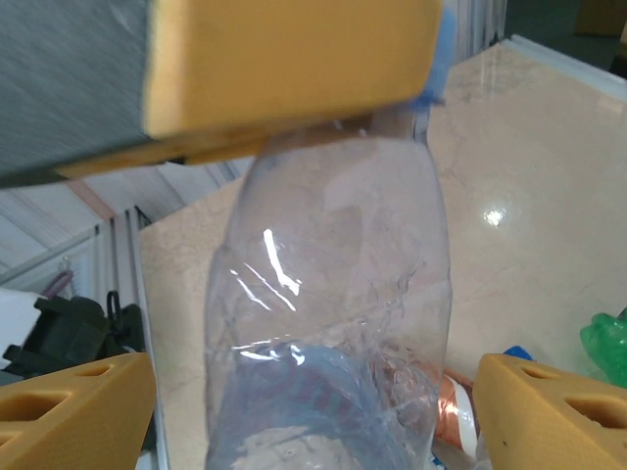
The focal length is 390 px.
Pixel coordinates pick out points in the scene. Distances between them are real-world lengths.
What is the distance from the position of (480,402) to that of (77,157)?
3.77 inches

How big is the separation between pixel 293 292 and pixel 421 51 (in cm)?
4.5

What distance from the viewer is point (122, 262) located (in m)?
0.600

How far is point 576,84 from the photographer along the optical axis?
1.837ft

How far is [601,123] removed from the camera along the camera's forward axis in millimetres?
503

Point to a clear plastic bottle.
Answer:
(334, 293)

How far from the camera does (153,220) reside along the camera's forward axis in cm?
71.5

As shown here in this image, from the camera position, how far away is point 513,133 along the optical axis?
536mm

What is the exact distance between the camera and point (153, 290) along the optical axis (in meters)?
0.551

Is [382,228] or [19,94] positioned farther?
[382,228]

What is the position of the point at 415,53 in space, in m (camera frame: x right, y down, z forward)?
(0.015, -0.025, 0.054)

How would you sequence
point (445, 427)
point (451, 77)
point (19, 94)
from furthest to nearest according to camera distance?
point (451, 77) → point (445, 427) → point (19, 94)

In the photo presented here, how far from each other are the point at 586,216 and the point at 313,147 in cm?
47.1

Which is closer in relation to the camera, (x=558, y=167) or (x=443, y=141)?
(x=558, y=167)

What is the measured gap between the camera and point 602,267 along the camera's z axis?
39.1cm

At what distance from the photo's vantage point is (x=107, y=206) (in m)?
0.666

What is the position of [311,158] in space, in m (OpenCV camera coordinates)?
(0.000, -0.014, 0.073)

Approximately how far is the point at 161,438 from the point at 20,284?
42.0 centimetres
